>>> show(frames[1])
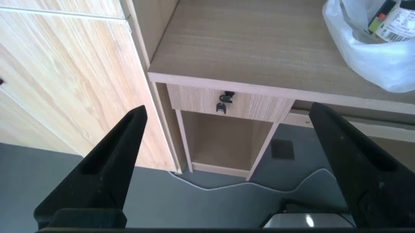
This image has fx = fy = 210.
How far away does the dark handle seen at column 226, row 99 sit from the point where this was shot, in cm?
47.0 cm
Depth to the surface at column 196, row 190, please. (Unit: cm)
101.8 cm
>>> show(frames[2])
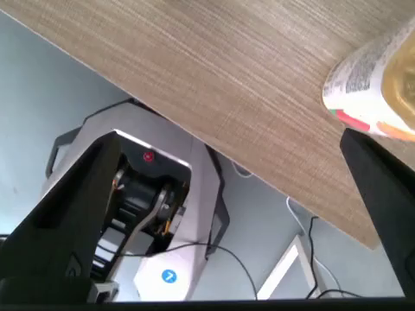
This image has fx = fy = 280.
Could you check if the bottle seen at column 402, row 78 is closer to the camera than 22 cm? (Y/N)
Y
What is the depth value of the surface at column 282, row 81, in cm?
25.1 cm
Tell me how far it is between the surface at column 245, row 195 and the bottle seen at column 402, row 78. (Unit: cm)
98.5 cm
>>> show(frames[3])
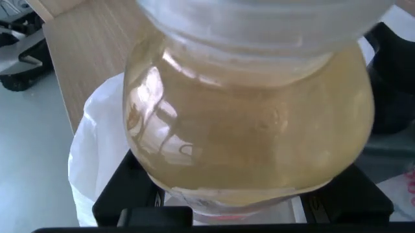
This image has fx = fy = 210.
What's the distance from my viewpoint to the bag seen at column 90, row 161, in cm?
15.8 cm
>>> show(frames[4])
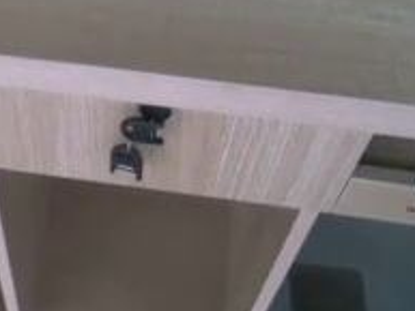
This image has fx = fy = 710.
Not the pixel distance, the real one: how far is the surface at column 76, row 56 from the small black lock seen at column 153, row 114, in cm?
7.2 cm
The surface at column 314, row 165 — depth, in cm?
52.6 cm
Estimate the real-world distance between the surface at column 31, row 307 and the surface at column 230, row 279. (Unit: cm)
26.8 cm
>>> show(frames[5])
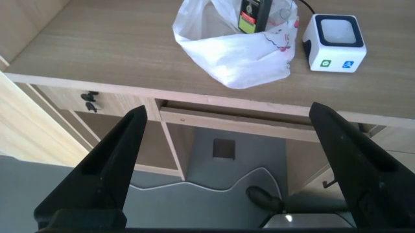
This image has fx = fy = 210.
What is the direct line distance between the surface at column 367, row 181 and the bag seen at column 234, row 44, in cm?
32.7 cm
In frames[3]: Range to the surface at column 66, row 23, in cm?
42.6 cm
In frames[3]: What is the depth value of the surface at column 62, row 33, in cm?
40.9 cm
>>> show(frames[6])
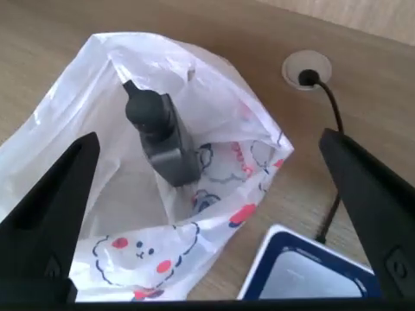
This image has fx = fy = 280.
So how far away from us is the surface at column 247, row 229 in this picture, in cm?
29.7 cm
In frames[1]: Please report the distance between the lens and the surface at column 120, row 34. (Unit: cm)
37.7 cm
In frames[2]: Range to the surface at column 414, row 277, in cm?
7.9 cm
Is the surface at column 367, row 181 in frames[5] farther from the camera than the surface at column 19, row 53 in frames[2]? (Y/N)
N
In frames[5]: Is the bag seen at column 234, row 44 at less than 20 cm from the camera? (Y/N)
N
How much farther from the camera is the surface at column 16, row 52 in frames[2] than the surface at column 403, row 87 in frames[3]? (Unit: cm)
95.5 cm
